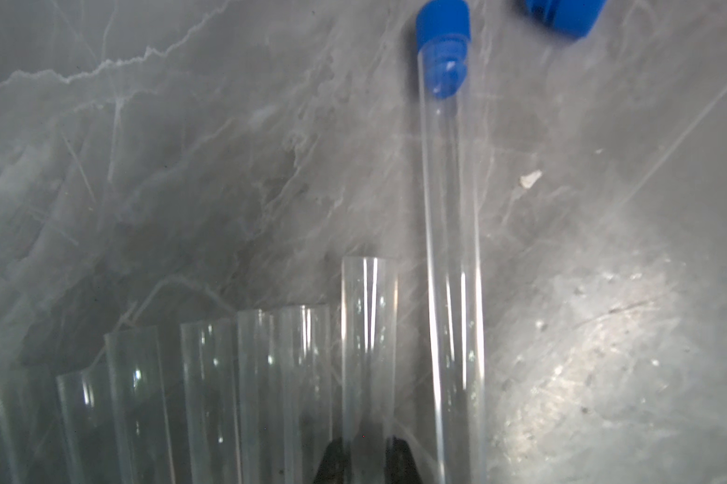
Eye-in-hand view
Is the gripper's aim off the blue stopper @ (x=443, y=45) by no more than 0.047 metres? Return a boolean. false
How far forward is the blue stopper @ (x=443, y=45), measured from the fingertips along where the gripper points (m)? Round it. 0.05
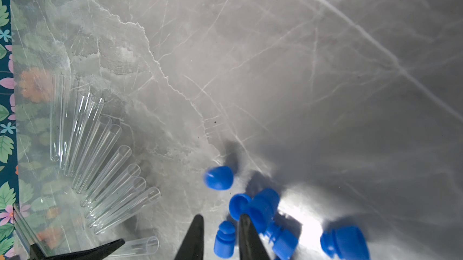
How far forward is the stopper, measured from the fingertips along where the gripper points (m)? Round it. 0.02
